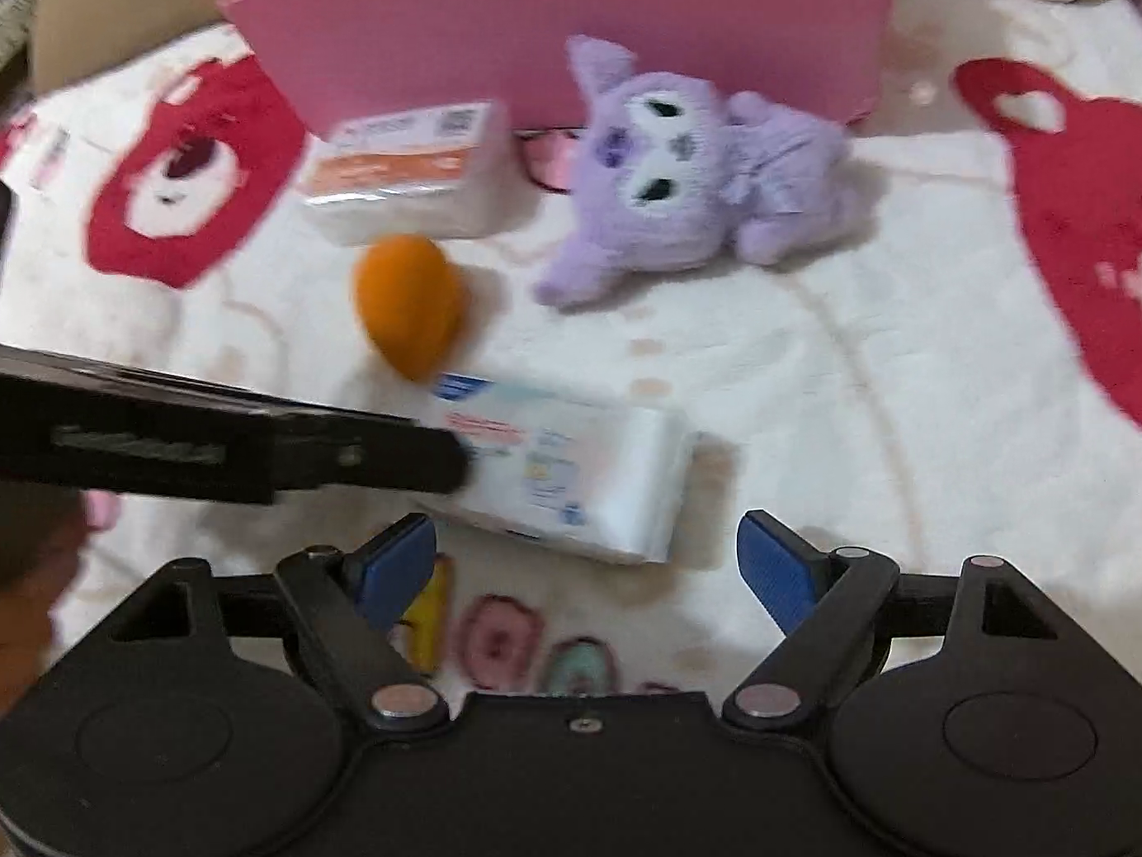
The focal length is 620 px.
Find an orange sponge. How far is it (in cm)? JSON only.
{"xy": [410, 303], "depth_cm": 20.9}
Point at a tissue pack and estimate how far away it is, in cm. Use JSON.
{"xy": [576, 473], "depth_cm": 16.9}
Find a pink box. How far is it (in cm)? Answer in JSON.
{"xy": [592, 10], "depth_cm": 19.9}
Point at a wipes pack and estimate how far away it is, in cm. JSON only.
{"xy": [406, 167], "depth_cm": 23.6}
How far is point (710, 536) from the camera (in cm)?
17.3
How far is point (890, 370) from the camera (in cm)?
18.4
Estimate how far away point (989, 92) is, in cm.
22.3
